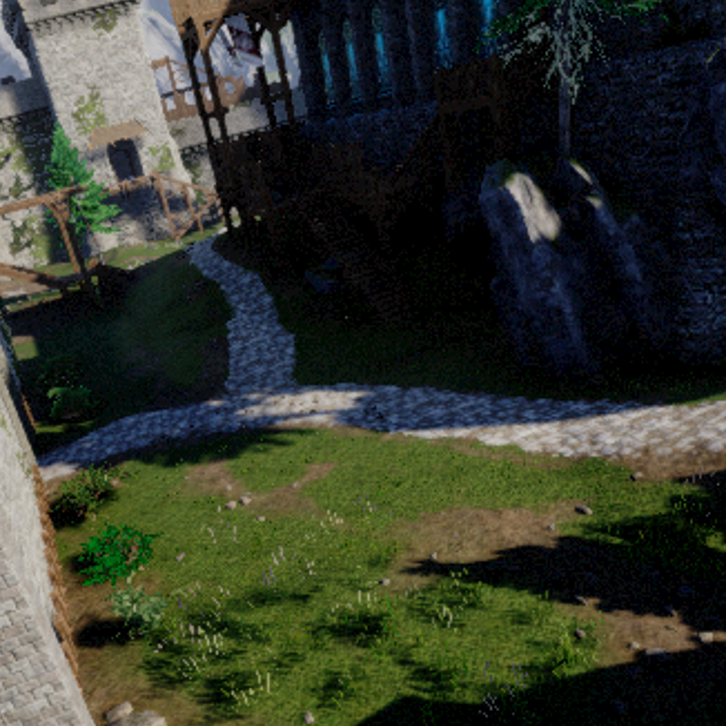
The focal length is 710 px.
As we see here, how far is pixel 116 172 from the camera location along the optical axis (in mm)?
74307

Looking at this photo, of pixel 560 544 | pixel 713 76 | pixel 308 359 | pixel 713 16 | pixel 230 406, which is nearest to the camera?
pixel 560 544

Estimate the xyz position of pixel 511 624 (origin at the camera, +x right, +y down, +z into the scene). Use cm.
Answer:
(258, 474, 1304)

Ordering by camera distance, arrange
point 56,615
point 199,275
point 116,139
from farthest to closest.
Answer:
1. point 116,139
2. point 199,275
3. point 56,615

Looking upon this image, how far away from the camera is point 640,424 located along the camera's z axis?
19.1 metres

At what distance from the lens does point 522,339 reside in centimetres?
2419

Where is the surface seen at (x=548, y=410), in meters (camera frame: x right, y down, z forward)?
(5.03, 1.47, 21.31)

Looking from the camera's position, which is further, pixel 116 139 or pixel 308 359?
pixel 116 139

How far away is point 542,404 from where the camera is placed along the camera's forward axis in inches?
858

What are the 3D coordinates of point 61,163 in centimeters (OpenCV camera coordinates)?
(-2150, -1409, 4935)

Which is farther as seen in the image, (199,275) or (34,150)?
(34,150)

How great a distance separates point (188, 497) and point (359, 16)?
26.5 meters

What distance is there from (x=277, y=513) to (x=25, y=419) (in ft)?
41.8

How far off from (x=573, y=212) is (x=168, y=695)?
1775 cm

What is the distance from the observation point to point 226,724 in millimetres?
11424

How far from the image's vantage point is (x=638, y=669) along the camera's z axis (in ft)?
38.3

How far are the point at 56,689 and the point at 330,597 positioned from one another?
640cm

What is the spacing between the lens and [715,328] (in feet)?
72.1

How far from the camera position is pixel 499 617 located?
1324 centimetres

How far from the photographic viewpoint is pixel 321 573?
1538cm

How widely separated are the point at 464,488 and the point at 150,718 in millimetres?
9468

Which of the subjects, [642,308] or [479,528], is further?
[642,308]

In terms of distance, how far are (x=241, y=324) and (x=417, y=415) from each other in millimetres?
12650
